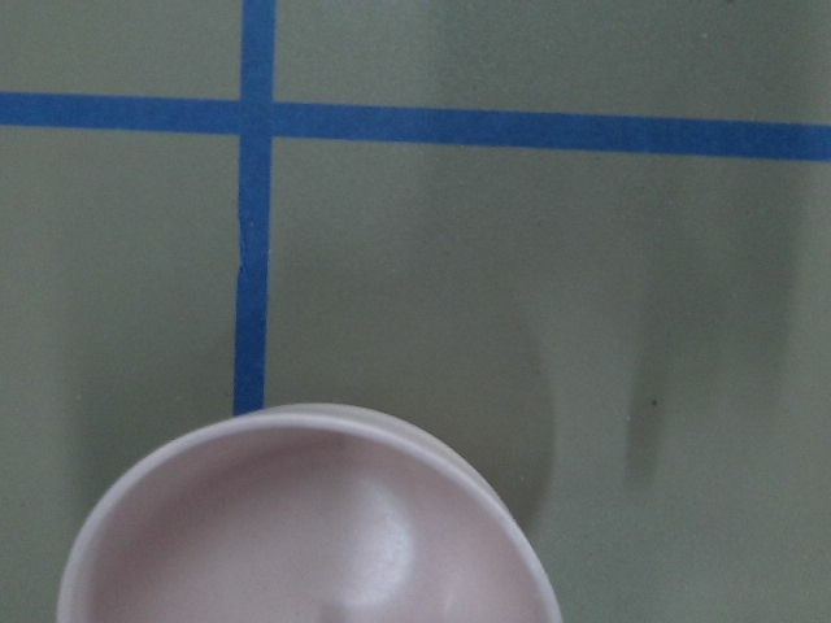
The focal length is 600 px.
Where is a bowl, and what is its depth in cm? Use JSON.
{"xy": [305, 521], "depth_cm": 19.5}
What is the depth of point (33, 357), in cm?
19.9
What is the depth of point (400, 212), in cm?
18.4
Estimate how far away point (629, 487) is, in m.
0.191
